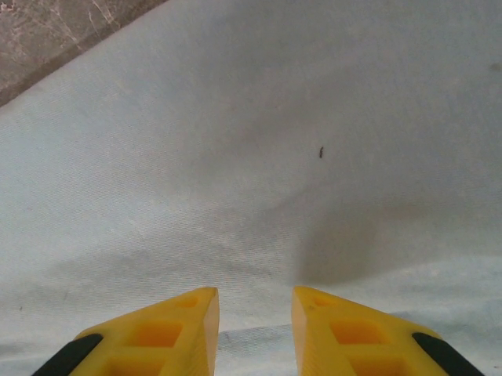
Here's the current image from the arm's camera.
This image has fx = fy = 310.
**What's the left-right separation from the fingertips to the cloth at column 165, row 172? Tell me briefly.**
About 3.5cm to the left, I think.

**What's the remaining forward stroke to the cloth at column 165, row 172? Tell me briefly.**
3.9cm from the fingertips.

**How far is the cloth at column 165, row 172 from the tool's pointing line, up or down, in the wrist camera image? Tell me briefly.**
The cloth at column 165, row 172 is 2.5cm up.

